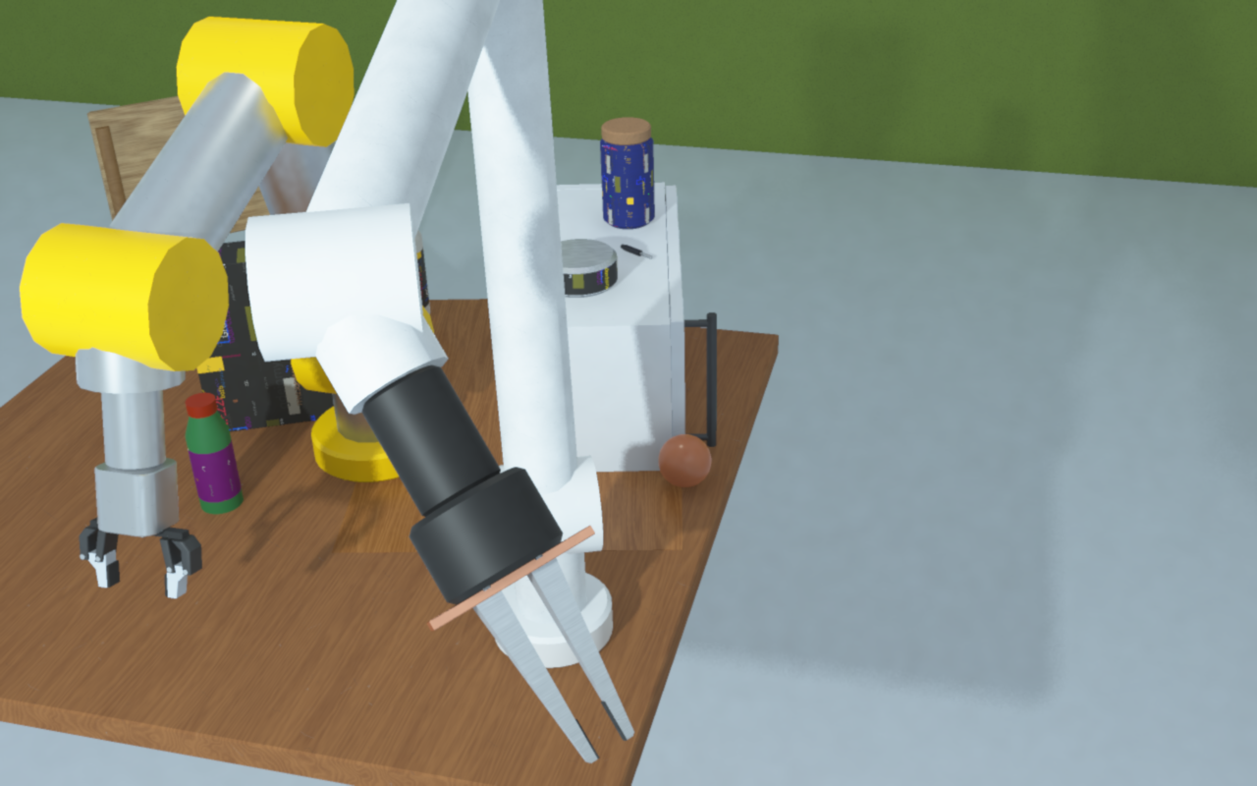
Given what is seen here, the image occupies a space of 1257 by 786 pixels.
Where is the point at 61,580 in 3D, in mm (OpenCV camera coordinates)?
(-564, 186, 1368)

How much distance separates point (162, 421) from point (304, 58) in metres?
0.336

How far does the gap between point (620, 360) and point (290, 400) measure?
41.9 centimetres

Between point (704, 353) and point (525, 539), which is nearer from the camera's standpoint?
point (525, 539)

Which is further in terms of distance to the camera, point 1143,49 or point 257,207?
point 1143,49

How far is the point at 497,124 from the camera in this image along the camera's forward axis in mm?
1066

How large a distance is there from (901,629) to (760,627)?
0.269m

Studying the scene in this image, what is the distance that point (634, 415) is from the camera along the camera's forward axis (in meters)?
1.471

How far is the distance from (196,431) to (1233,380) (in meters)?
2.775

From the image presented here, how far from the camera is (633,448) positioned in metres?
1.493

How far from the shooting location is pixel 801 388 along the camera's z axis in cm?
342.5

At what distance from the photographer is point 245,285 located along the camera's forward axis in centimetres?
151.9

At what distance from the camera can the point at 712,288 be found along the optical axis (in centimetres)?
393.0

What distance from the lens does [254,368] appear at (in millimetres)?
1570

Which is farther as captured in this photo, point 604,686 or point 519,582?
point 519,582

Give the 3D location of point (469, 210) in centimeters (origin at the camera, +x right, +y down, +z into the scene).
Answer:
(-51.7, -59.3, 448.0)

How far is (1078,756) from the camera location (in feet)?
7.646
